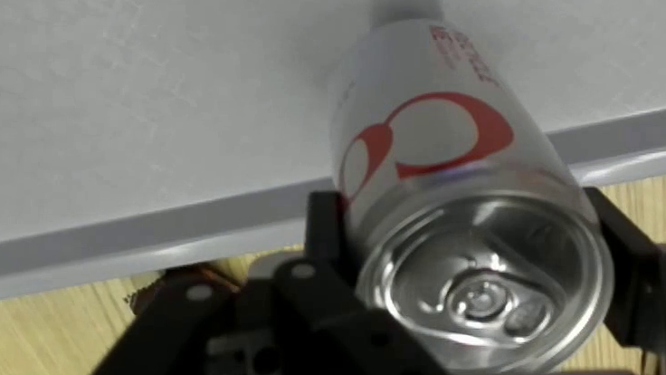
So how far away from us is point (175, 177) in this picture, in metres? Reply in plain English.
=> Point (175, 177) is at a depth of 0.277 metres.
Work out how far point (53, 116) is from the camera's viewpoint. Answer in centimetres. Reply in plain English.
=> The distance between the lens and point (53, 116) is 26.5 centimetres.
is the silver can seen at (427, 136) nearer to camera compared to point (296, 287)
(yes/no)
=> no
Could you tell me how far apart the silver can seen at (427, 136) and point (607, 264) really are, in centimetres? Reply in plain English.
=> The straight-line distance between the silver can seen at (427, 136) and point (607, 264) is 4.7 centimetres.
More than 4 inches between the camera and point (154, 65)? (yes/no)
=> yes
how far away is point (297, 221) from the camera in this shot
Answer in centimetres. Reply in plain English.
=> The camera sees point (297, 221) at a depth of 27.0 centimetres.
